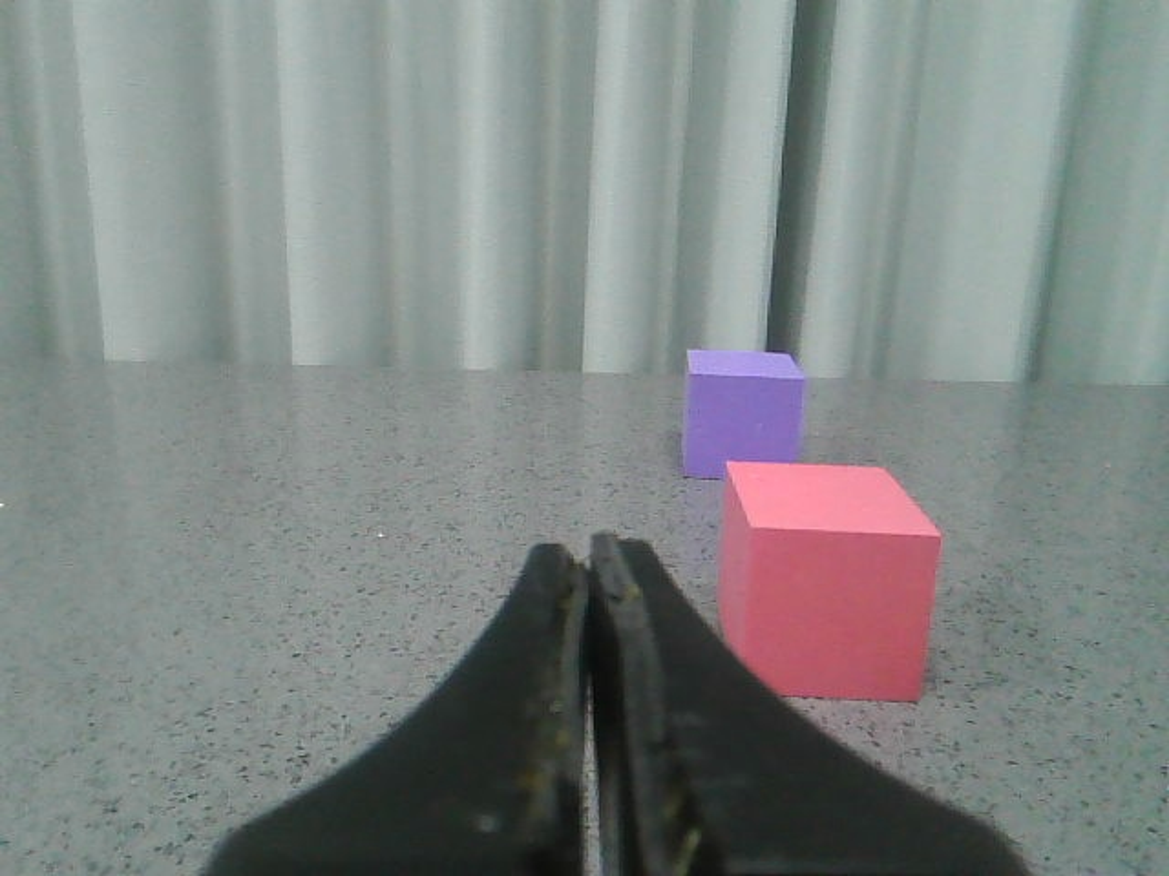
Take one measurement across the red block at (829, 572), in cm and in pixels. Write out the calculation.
Real span ≈ 8.2 cm
Edge pixels: (822, 698), (835, 466)
Span in the image = √((835 - 822)² + (698 - 466)²) = 232 px
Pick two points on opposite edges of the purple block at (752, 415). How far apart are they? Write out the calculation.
Real span ≈ 6.3 cm
Edge pixels: (684, 415), (802, 415)
Span in the image = 802 - 684 = 118 px
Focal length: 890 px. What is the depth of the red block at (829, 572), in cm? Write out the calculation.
Depth = focal length · real span / span in the image = 890 · 8.2 / 232 = 31.5 cm
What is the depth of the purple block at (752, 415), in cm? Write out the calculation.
Depth = focal length · real span / span in the image = 890 · 6.3 / 118 = 47.5 cm
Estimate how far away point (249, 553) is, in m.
0.39
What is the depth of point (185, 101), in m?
0.68
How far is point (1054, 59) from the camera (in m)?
0.66
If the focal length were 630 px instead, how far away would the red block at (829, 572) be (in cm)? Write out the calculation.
Depth = focal length · real span / span in the image = 630 · 8.2 / 232 = 22.3 cm
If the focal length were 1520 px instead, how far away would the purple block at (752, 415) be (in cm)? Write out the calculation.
Depth = focal length · real span / span in the image = 1520 · 6.3 / 118 = 81.2 cm
